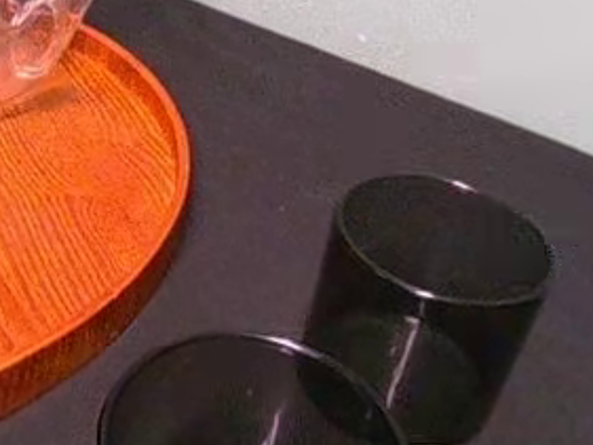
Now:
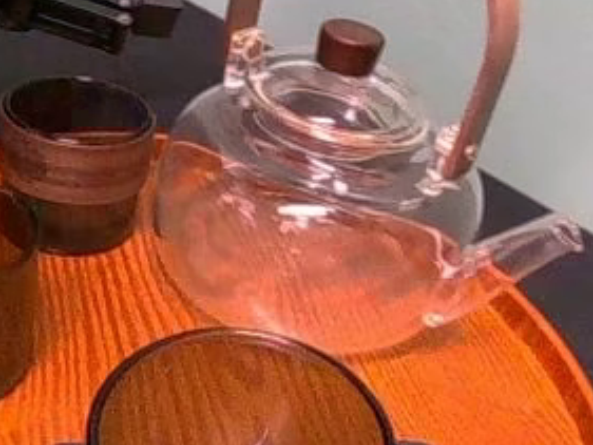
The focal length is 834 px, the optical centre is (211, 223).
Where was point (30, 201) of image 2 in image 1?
out of view
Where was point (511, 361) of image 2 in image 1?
[121, 110]
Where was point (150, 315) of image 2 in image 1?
out of view
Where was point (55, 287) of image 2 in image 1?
out of view
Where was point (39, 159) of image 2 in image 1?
out of view
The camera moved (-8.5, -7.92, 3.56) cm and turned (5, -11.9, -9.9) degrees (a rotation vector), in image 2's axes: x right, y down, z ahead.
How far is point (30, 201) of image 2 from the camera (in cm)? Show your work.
In image 1: out of view, so can't triangulate
Estimated depth ≈ 36.9 cm
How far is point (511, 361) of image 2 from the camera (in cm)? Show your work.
In image 1: (121, 110)
Lens distortion: small
With the camera's turn undone = (121, 110) rotated by (-5, 11.9, 9.9) degrees = (309, 185)
Parallax in x = 309 - 511 = -202 px
Pixels from centre = 309 - 211 = 98 px
Depth = (focal length · move right - pixels from centre · move ahead) / parallax = (834 · (-8.5) - 98 · 3.56) / (-202) = (-7089 - 348.88) / (-202) = -7437.88 / (-202) = 36.8 cm
